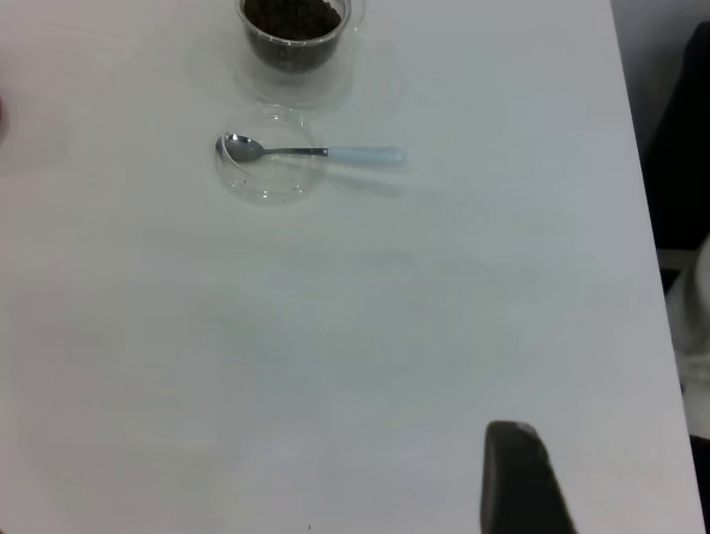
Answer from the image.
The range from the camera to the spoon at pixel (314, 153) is 57.9cm.
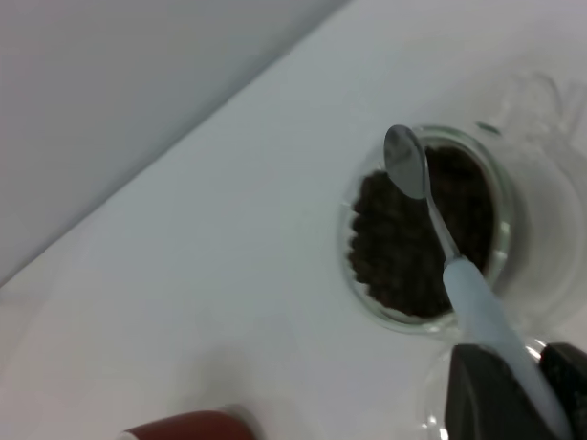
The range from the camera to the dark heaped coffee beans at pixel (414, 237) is 24.9cm.
